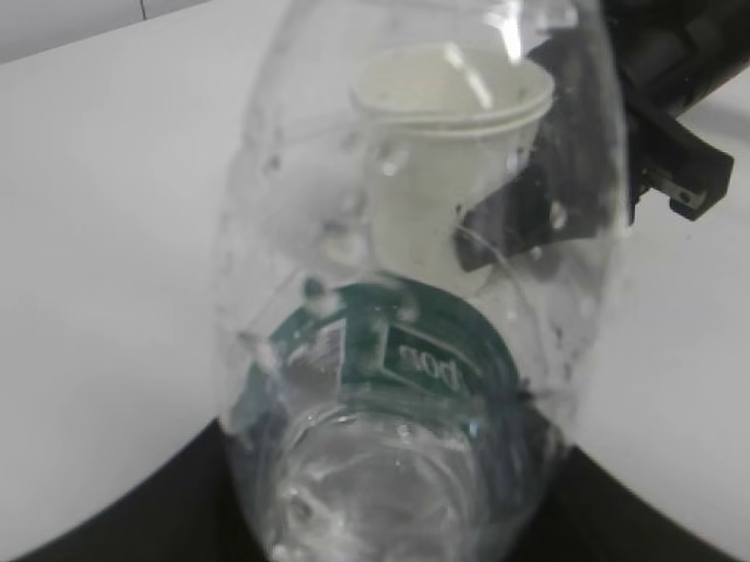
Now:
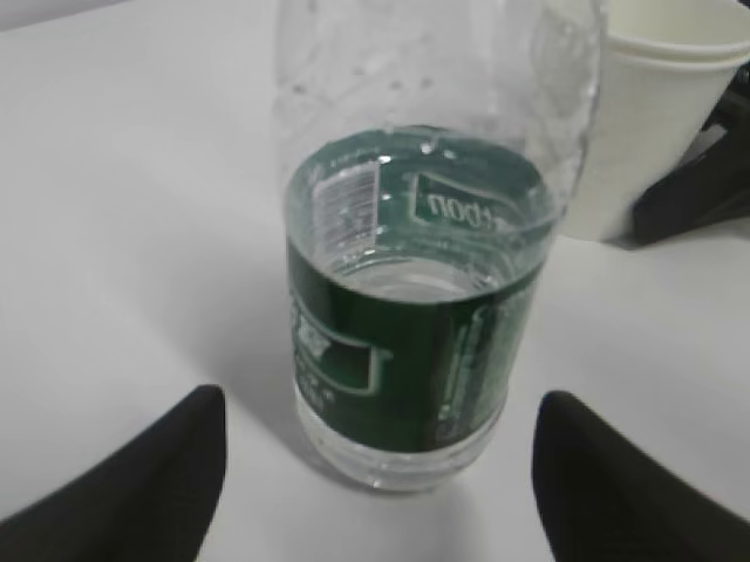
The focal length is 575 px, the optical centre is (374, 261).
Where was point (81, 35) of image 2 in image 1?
out of view
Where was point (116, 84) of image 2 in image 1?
out of view
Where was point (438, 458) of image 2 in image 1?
out of view
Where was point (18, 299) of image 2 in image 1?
out of view
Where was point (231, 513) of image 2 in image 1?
out of view
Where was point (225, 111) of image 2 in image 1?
[59, 202]
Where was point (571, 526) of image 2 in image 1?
on the gripper
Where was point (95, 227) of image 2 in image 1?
out of view
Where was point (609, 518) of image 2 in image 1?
on the gripper
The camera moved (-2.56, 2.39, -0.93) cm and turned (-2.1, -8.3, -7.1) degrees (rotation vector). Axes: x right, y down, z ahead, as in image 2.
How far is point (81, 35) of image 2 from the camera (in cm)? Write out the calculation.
Match in image 1: out of view, so can't triangulate
Estimated depth ≈ 36.4 cm
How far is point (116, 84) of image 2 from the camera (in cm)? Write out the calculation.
Match in image 1: out of view, so can't triangulate
Estimated depth ≈ 31.8 cm
